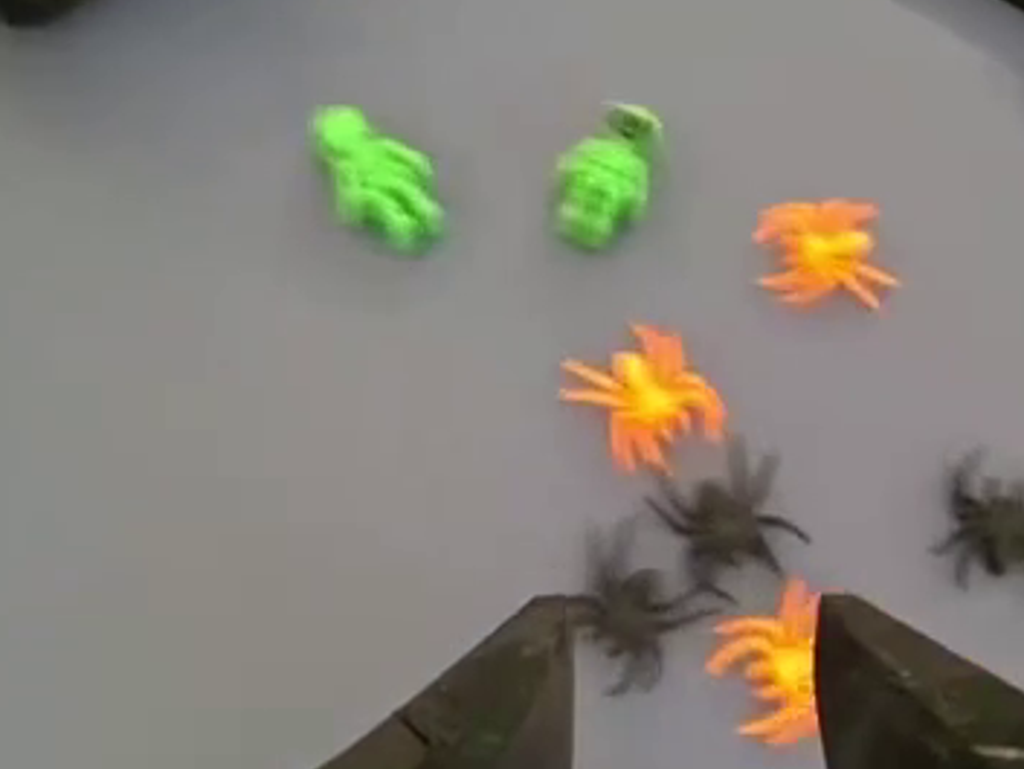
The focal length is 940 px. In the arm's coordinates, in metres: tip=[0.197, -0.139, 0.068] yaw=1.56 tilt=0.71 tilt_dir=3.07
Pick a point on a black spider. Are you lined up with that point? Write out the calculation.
Black spider: at (717, 520)
Going straight down, the gripper lands at: (641, 712)
Error right in the image ~ 0.016 m
Error up in the image ~ 0.038 m
Image right, in the arm's axes = (cos(yaw), sin(yaw)) = (cos(1.56), sin(1.56)) = (0.011, 1.000)
Image up, in the arm's axes = (-sin(yaw), cos(yaw)) = (-1.000, 0.011)
Move = error right * image right + error up * image up = 0.016 * (0.011, 1.000) + 0.038 * (-1.000, 0.011) = (-0.038, 0.016) m
New position = tip + move = (0.197, -0.139) + (-0.038, 0.016) = (0.159, -0.123) m
Length of the move = sqrt((-0.038)**2 + 0.016**2) = 0.041 m
Lined up (within 0.02 m)? 0.041 >= 0.02, so no
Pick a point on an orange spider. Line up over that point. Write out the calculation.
Orange spider: at (648, 390)
Going straight down, the gripper lands at: (641, 712)
Error right in the image ~ 0.001 m
Error up in the image ~ 0.066 m
Image right, in the arm's axes = (cos(yaw), sin(yaw)) = (cos(1.56), sin(1.56)) = (0.011, 1.000)
Image up, in the arm's axes = (-sin(yaw), cos(yaw)) = (-1.000, 0.011)
Move = error right * image right + error up * image up = 0.001 * (0.011, 1.000) + 0.066 * (-1.000, 0.011) = (-0.066, 0.002) m
New position = tip + move = (0.197, -0.139) + (-0.066, 0.002) = (0.131, -0.137) m
Length of the move = sqrt((-0.066)**2 + 0.002**2) = 0.066 m
Lined up before the move (within 0.02 m)? 0.066 >= 0.02, so no
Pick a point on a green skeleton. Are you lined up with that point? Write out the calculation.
Green skeleton: at (384, 172)
Going straight down, the gripper lands at: (641, 712)
Error right in the image ~ -0.056 m
Error up in the image ~ 0.112 m
Image right, in the arm's axes = (cos(yaw), sin(yaw)) = (cos(1.56), sin(1.56)) = (0.011, 1.000)
Image up, in the arm's axes = (-sin(yaw), cos(yaw)) = (-1.000, 0.011)
Move = error right * image right + error up * image up = -0.056 * (0.011, 1.000) + 0.112 * (-1.000, 0.011) = (-0.113, -0.055) m
New position = tip + move = (0.197, -0.139) + (-0.113, -0.055) = (0.084, -0.194) m
Length of the move = sqrt((-0.113)**2 + (-0.055)**2) = 0.126 m
Lined up (within 0.02 m)? 0.126 >= 0.02, so no
